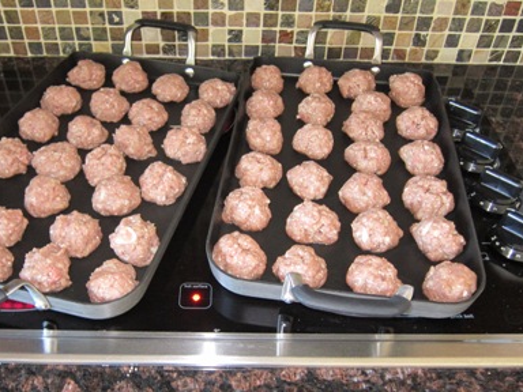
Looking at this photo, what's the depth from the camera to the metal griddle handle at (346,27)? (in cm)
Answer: Approximately 111.4 centimetres
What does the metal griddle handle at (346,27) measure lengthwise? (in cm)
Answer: Approximately 10.1 centimetres
